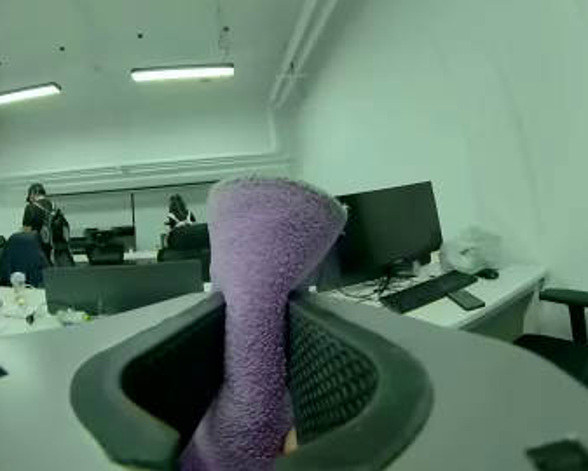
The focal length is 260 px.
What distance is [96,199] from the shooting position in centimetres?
371.4

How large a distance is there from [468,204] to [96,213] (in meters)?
4.881

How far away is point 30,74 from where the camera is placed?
2067 mm

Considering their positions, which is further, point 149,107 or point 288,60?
point 149,107

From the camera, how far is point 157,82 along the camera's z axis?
3.051m

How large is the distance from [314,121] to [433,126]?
6.626ft

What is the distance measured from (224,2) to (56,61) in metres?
2.419

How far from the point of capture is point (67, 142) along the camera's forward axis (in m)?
3.025

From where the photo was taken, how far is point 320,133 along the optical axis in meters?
3.142

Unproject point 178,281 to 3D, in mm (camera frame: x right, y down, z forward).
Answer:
(-512, 228, 1154)

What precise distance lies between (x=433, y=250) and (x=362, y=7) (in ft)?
6.572

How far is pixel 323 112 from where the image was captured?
293.8cm

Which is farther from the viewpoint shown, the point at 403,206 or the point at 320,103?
the point at 320,103

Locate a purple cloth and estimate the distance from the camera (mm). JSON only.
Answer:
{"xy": [255, 330], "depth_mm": 97}

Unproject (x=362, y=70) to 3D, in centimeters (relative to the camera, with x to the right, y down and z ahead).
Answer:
(64.8, -140.5, 200.0)

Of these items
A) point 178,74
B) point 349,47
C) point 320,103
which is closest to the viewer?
point 349,47

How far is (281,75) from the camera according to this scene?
2789 millimetres

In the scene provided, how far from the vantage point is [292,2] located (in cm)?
213.0
